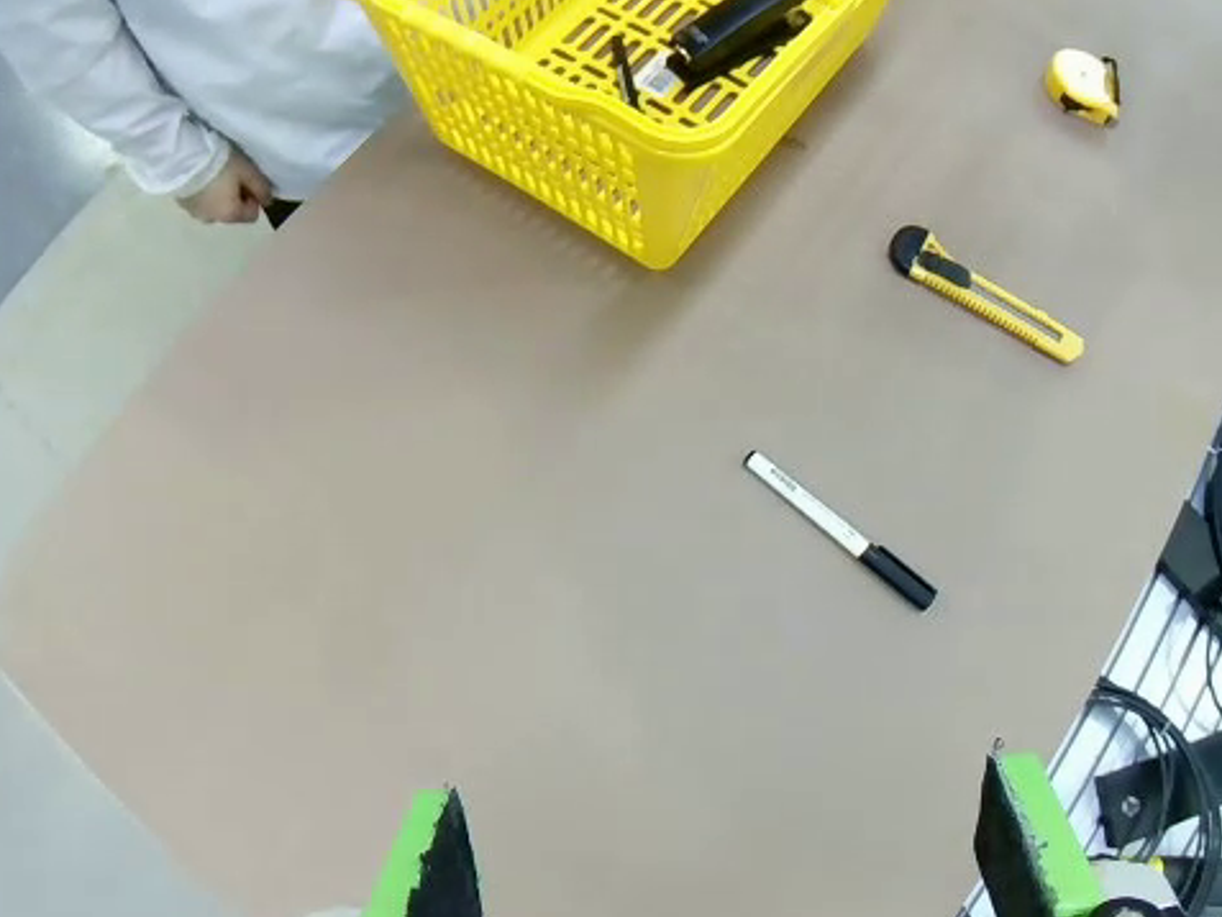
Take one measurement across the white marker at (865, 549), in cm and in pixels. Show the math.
True span ≈ 13.7 cm
Edge pixels: (749, 454), (931, 603)
Span in pixels = √((931 - 749)² + (603 - 454)²) = 235 px
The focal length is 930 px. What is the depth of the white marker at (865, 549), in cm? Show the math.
Depth = focal length × true span / span in pixels = 930 × 13.7 / 235 = 54.2 cm
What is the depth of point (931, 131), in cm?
61.1
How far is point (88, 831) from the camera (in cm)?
122.9
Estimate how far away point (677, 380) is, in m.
0.553
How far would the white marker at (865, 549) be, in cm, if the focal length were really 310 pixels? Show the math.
Depth = focal length × true span / span in pixels = 310 × 13.7 / 235 = 18.1 cm
